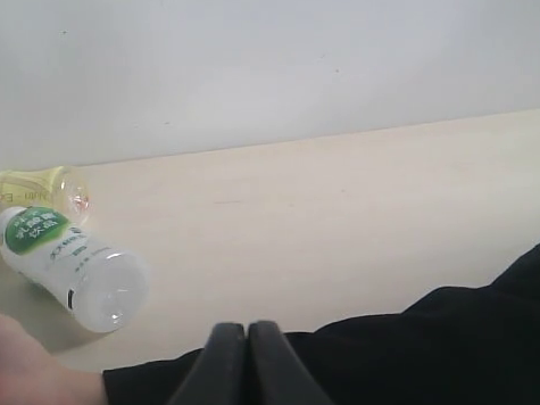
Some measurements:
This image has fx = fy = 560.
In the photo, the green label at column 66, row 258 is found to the left of the gripper.
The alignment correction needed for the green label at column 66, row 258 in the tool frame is 12.1 cm left and 9.9 cm down.
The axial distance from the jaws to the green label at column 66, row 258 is 26.0 cm.
